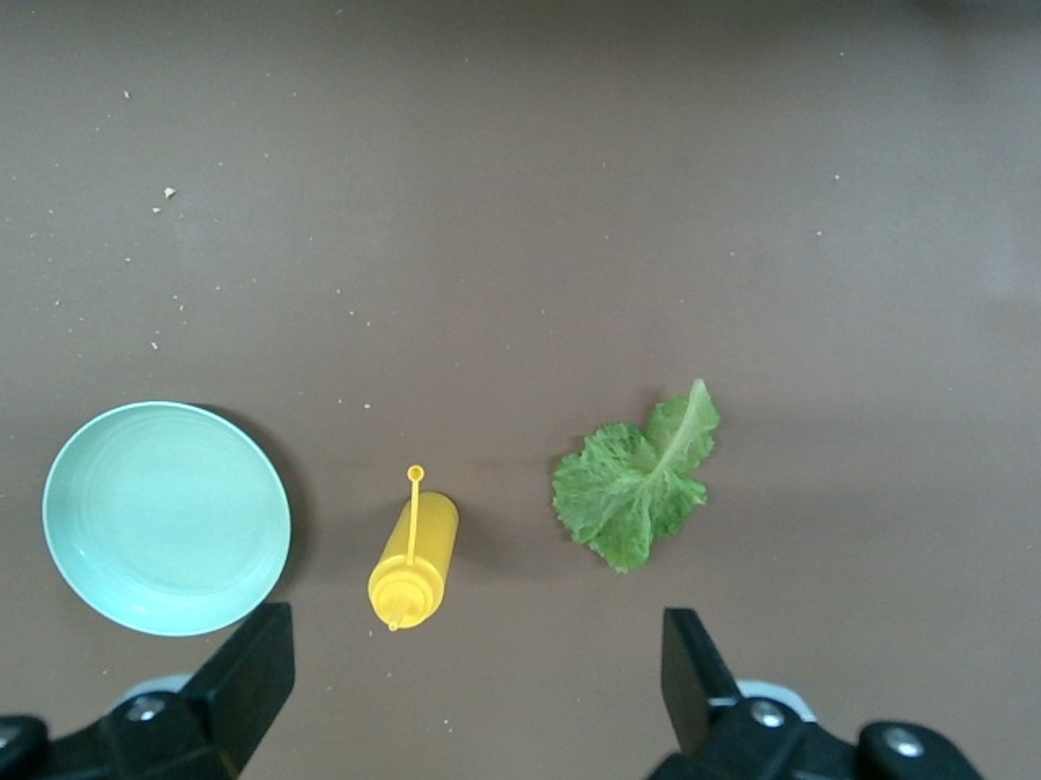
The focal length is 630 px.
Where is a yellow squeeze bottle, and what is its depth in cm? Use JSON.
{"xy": [415, 561], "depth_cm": 40.2}
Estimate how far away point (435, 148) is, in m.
0.494
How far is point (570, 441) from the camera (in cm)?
53.1
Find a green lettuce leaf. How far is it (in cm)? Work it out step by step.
Position in the image: (636, 481)
Endpoints: (573, 540), (712, 401)
Span in the image = sqrt((712 - 573)^2 + (540 - 401)^2) = 197 px
Physical span: about 16.4 cm
Depth = focal length * physical span / span in the image = 630 * 16.4 / 197 = 52.4 cm
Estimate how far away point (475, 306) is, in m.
0.513
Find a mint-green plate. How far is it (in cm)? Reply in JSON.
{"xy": [166, 517], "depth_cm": 52.6}
